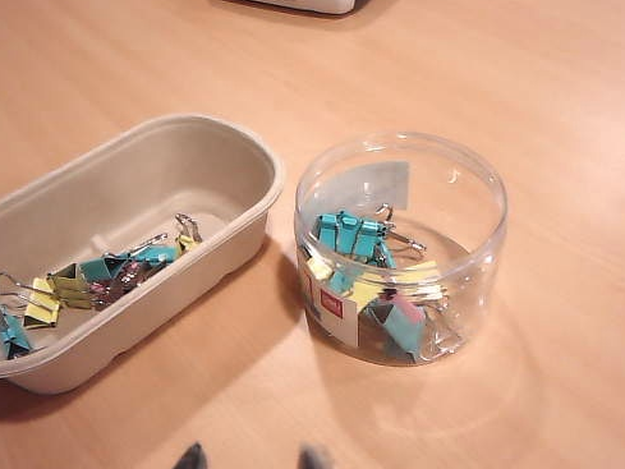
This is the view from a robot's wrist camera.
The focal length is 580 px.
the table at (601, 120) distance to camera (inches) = 15.9
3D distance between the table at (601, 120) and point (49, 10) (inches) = 21.0
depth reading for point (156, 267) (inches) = 12.0
